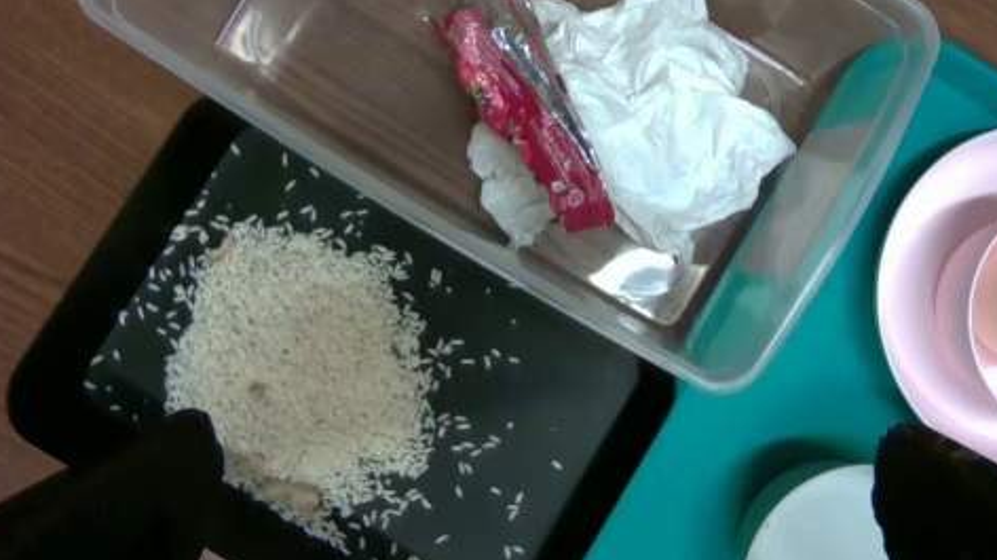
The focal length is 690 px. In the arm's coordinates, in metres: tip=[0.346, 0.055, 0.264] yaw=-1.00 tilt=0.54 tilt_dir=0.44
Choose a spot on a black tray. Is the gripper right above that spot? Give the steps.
Black tray: pixel (584, 398)
Spot straight below the gripper: (511, 310)
Error right in the image ≈ 0.039 m
Error up in the image ≈ -0.046 m
Image right, in the arm's axes = (cos(yaw), sin(yaw)) = (cos(-1.00), sin(-1.00)) = (0.540, -0.841)
Image up, in the arm's axes = (-sin(yaw), cos(yaw)) = (0.841, 0.540)
Move = error right * image right + error up * image up = 0.039 * (0.540, -0.841) + (-0.046) * (0.841, 0.540) = (-0.018, -0.058) m
Target = tip + move = (0.346, 0.055) + (-0.018, -0.058) = (0.328, -0.003) m
Length of the move = sqrt((-0.018)^2 + (-0.058)^2) = 0.061 m
Lined up (within 0.02 m)? 0.061 >= 0.02, so no
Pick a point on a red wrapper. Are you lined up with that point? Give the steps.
Red wrapper: pixel (491, 32)
Spot straight below the gripper: (511, 310)
Error right in the image ≈ -0.012 m
Error up in the image ≈ 0.133 m
Image right, in the arm's axes = (cos(yaw), sin(yaw)) = (cos(-1.00), sin(-1.00)) = (0.540, -0.841)
Image up, in the arm's axes = (-sin(yaw), cos(yaw)) = (0.841, 0.540)
Move = error right * image right + error up * image up = -0.012 * (0.540, -0.841) + 0.133 * (0.841, 0.540) = (0.105, 0.082) m
Target = tip + move = (0.346, 0.055) + (0.105, 0.082) = (0.451, 0.137) m
Length of the move = sqrt(0.105^2 + 0.082^2) = 0.133 m
Lined up (within 0.02 m)? 0.133 >= 0.02, so no
